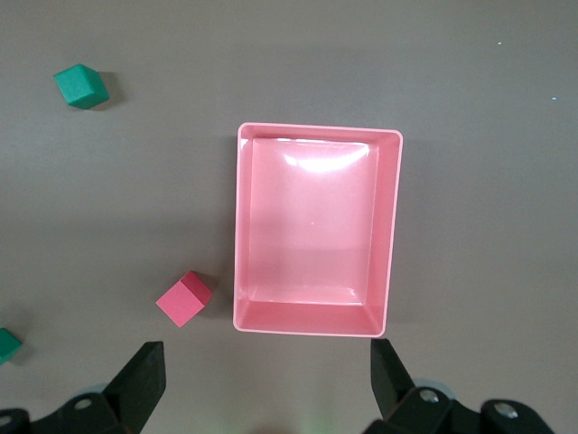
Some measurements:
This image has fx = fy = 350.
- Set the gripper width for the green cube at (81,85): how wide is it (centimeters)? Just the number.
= 6.4
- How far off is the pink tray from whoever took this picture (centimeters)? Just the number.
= 61.2
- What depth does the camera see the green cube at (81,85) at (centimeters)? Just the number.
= 54.4
